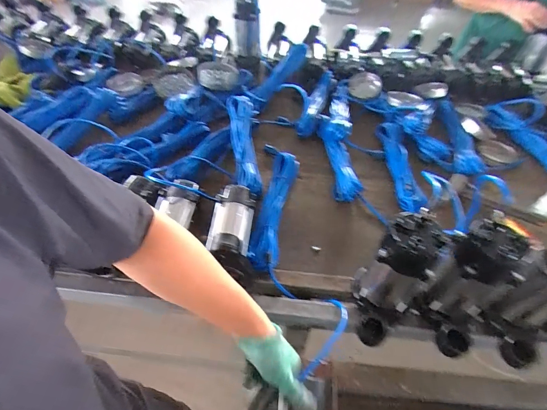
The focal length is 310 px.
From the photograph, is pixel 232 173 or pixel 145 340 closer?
pixel 232 173

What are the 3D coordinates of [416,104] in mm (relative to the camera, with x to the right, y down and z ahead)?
(487, -344, 1066)

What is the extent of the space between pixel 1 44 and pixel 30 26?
0.247m

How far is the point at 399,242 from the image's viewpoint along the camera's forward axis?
19.94 inches

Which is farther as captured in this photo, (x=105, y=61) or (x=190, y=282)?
(x=105, y=61)

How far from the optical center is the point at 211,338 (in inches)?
47.55

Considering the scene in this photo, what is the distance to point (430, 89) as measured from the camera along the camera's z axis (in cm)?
117.6

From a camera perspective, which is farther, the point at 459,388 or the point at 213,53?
the point at 213,53

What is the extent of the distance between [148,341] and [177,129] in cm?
80.2

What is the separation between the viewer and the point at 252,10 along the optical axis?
122.4 cm

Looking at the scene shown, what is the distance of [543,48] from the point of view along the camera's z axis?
49.77 inches

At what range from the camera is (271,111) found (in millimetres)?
1137

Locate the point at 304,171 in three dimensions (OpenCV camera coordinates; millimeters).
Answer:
(95, -102, 952)

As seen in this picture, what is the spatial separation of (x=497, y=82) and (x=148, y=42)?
4.533 feet

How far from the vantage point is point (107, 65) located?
1234 mm

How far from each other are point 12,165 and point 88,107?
1.039 metres

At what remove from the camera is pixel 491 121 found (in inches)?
43.76

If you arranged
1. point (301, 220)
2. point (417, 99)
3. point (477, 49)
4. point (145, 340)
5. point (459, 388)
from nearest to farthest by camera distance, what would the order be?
point (459, 388) < point (301, 220) < point (417, 99) < point (145, 340) < point (477, 49)

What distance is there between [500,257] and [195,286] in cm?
47.2

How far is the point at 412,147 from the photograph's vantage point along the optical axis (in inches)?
39.68

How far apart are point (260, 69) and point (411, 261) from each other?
1.124 meters

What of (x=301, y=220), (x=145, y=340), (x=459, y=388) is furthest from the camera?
(x=145, y=340)

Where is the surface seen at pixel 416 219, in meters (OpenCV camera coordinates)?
(0.237, 0.024, 0.520)
